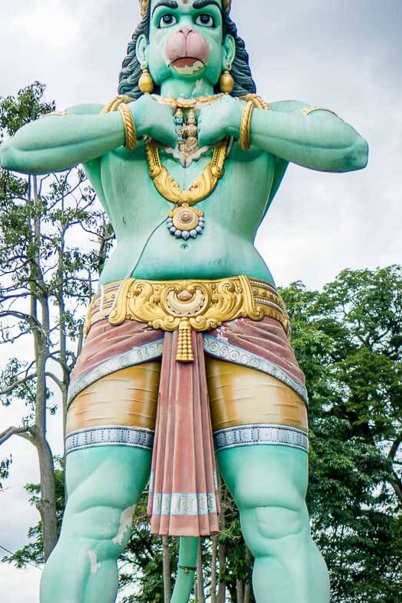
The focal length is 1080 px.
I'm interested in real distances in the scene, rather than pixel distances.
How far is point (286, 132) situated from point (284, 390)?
117cm

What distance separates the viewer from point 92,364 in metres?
4.79

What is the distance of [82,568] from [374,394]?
72.1 feet

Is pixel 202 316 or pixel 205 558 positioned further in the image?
pixel 205 558

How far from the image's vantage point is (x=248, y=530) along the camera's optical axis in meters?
4.55

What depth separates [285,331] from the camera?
201 inches

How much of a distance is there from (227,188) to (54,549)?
182 cm

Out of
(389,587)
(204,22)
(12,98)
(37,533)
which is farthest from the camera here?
(37,533)

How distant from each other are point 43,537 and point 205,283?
474 inches

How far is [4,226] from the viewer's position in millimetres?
16574

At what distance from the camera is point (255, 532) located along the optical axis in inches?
178

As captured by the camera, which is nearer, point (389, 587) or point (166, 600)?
point (166, 600)

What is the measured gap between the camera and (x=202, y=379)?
4.69m

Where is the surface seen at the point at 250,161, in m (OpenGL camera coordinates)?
(0.23, 0.66, -5.12)

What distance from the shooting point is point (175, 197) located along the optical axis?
501 cm

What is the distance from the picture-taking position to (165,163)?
16.8 feet

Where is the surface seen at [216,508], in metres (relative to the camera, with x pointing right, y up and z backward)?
(0.07, -0.87, -4.53)

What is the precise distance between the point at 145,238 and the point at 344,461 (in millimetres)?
17734

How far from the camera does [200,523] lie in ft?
14.6

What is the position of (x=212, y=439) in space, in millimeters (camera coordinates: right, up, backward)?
(48, -598, -4681)

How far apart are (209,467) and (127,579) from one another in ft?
73.2

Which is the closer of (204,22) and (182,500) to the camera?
(182,500)

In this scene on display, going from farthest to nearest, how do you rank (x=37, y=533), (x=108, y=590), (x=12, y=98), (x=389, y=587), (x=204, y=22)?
(x=37, y=533) > (x=389, y=587) > (x=12, y=98) > (x=204, y=22) > (x=108, y=590)
